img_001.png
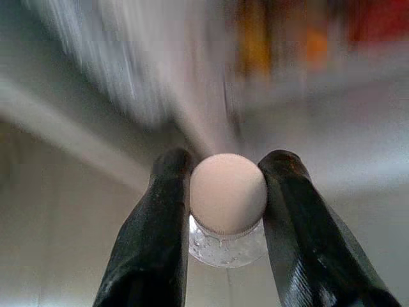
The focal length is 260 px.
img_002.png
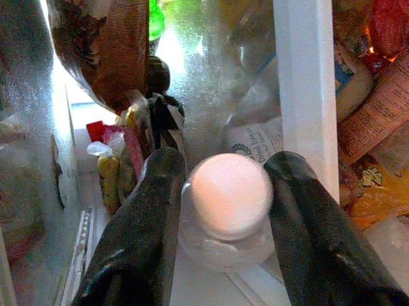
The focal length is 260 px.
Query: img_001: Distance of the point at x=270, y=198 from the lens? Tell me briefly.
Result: Depth: 3.3 inches.
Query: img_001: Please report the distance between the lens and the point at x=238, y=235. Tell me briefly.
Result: About 3.3 inches from the camera.
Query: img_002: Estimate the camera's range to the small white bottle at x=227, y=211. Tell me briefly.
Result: Estimated at 3.4 inches.
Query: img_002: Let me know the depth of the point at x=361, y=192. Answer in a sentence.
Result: Its depth is about 10.1 inches.
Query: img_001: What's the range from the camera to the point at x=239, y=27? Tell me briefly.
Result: Depth: 14.9 inches.
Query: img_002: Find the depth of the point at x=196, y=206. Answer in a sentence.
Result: I'd estimate 3.5 inches.
